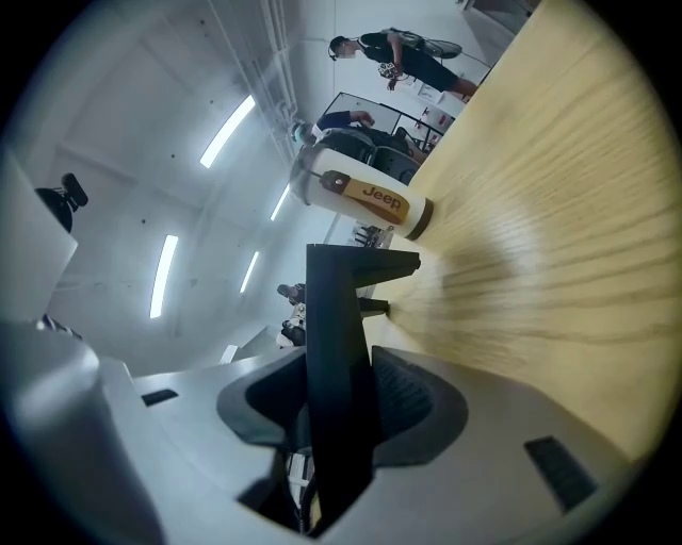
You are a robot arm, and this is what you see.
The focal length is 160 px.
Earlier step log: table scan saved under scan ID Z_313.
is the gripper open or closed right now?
Looks closed, though the view is side-on.
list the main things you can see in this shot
A wooden table, a white tumbler with a Jeep label, black gripper fingers, people in the background, chairs and ceiling lights.
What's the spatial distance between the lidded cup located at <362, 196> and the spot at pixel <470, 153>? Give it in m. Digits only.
0.14
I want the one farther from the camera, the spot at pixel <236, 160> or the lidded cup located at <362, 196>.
spot at pixel <236, 160>
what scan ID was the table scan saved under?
Z_313
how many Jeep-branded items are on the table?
There is one Jeep-branded item on the table.
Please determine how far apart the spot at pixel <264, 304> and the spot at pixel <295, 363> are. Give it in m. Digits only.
5.52
